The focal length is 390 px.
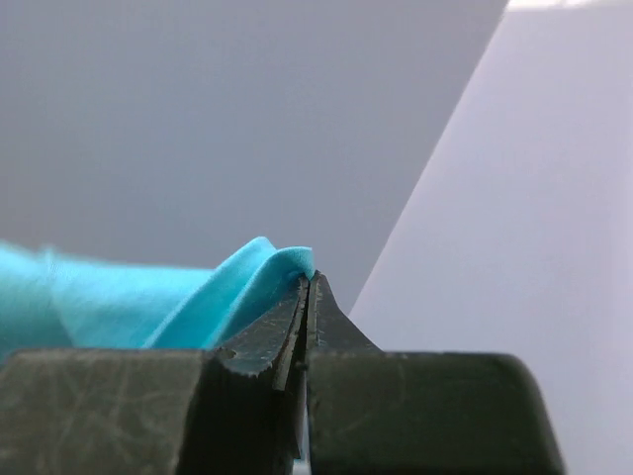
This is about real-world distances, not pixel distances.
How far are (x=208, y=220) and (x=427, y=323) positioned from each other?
0.426 meters

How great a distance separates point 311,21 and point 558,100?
14.96 inches

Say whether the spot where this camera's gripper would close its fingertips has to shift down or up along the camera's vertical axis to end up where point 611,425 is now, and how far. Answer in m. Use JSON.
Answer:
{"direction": "down", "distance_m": 0.138}

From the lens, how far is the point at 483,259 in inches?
20.28

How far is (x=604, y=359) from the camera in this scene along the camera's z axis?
1.113 feet

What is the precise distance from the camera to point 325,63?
640 mm

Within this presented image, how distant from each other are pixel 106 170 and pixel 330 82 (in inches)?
16.15

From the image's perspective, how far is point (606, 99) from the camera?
42.0 cm

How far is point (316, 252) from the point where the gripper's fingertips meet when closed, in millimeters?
632

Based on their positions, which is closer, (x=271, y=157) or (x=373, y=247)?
(x=271, y=157)

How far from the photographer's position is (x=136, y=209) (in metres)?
0.693

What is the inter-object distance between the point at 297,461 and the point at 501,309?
0.439 m

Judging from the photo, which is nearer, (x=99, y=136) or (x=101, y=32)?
(x=101, y=32)

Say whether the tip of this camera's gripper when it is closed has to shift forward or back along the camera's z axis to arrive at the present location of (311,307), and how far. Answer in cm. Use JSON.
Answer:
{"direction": "back", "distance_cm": 4.1}

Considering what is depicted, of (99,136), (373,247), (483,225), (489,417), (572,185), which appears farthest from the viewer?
(373,247)

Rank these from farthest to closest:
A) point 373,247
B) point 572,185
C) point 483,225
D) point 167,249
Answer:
point 373,247 > point 167,249 > point 483,225 > point 572,185

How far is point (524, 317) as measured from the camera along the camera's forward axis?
16.84 inches

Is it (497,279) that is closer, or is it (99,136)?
(497,279)

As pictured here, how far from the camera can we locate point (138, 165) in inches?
26.10

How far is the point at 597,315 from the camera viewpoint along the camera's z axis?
14.02 inches

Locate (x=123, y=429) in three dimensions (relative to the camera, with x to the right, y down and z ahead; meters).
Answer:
(-0.016, 0.015, 0.030)

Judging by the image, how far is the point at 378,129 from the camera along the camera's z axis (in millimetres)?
696

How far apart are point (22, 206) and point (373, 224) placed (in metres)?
0.628

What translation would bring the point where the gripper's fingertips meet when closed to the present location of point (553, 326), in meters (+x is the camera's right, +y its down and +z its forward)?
(0.239, 0.074, 0.244)

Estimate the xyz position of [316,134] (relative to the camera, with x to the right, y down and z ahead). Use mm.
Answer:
(-14, -178, 684)

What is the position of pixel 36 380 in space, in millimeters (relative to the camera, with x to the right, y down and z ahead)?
(-24, 12, 32)

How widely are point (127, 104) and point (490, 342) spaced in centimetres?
63.7
